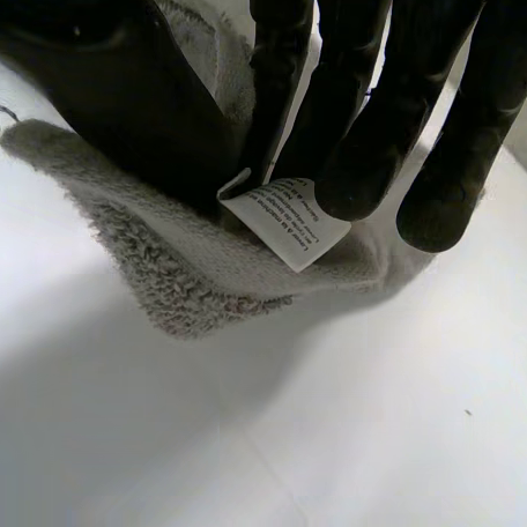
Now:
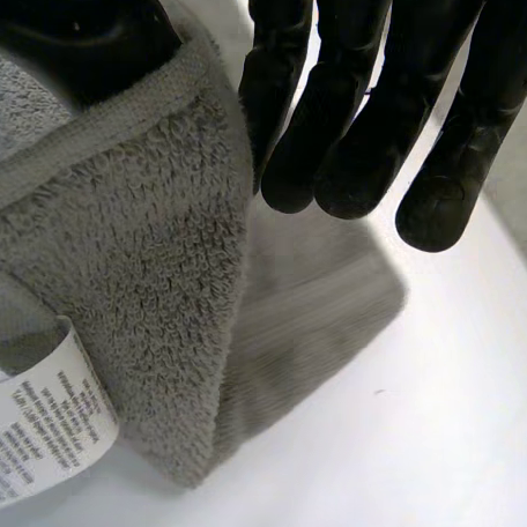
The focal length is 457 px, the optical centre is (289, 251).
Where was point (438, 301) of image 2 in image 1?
[501, 286]
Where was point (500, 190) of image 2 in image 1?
out of view
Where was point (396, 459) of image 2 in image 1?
[508, 492]
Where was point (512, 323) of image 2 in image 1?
out of view
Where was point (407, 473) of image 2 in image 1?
[523, 506]
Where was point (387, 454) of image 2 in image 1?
[498, 489]
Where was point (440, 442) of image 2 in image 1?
out of view
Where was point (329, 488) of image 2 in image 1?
out of view
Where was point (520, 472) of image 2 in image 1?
out of view
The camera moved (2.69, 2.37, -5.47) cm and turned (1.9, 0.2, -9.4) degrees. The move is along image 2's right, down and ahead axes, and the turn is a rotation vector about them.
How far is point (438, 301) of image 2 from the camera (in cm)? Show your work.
In image 1: (501, 286)
Lens distortion: small
Without the rotation = (501, 286) rotated by (-1.9, -0.2, 9.4) degrees = (490, 335)
Disparity in x = 490 − 438 = 52 px
Pixels from centre = 490 − 289 = 201 px
Depth = (focal length × move right − pixels from centre × move ahead) / disparity = (457 × 2.69 − 201 × (-5.47)) / 52 = (1229.33 − (-1099.47)) / 52 = 2328.8 / 52 = 44.8 cm
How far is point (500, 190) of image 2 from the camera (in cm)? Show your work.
In image 1: out of view, so can't triangulate
Depth by eye ≈ 63.9 cm
